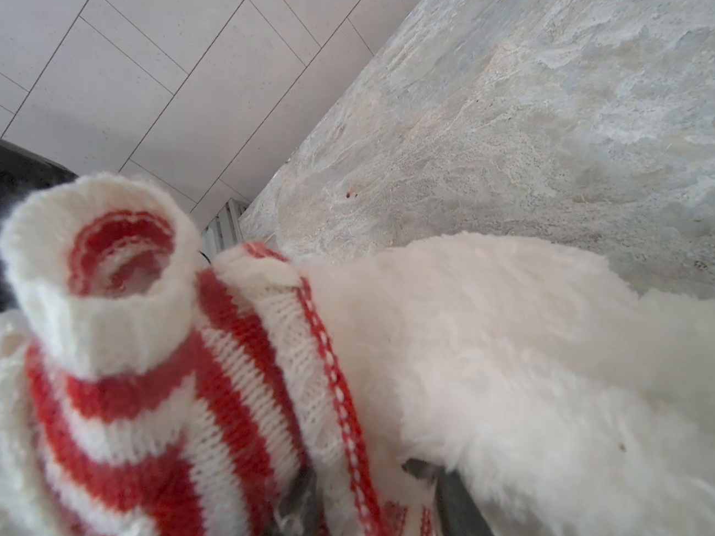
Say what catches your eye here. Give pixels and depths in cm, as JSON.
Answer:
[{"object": "striped knit garment", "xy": [127, 437], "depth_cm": 6.4}]

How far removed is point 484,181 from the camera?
34.3 centimetres

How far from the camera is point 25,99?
1.755 feet

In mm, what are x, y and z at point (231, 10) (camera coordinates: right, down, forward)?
(-183, -351, 558)

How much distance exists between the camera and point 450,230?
0.345 metres

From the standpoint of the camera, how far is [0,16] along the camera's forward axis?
0.485 meters

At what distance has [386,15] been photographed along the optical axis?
2.059 ft

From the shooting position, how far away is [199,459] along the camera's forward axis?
7.3 centimetres

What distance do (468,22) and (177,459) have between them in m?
0.536

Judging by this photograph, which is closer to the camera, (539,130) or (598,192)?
(598,192)

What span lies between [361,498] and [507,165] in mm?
317

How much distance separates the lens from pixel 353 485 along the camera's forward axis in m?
0.080

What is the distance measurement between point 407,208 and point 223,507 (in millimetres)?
346

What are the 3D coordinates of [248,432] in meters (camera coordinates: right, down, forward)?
(-0.023, 0.033, 0.079)

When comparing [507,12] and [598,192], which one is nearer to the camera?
[598,192]

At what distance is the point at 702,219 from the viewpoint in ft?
0.730

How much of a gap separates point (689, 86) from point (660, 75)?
0.024m

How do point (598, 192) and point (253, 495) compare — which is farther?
point (598, 192)
